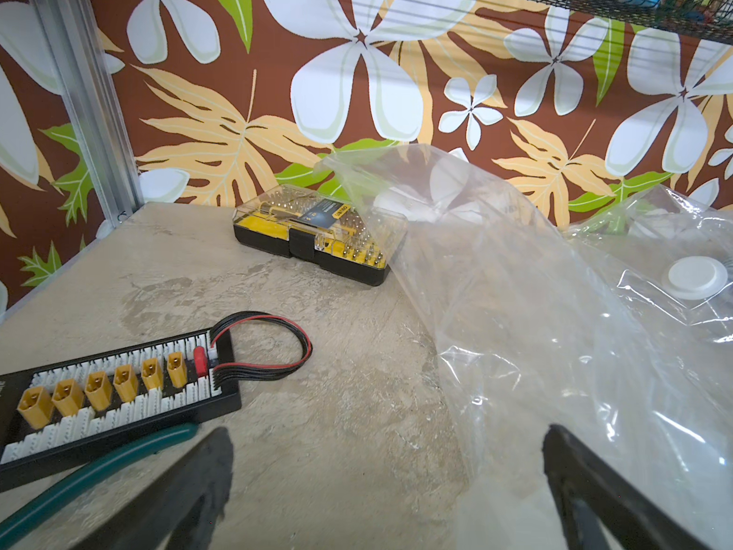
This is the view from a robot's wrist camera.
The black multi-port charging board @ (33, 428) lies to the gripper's left.
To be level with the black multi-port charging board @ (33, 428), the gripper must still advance 6cm.
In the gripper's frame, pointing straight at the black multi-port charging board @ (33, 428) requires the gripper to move down.
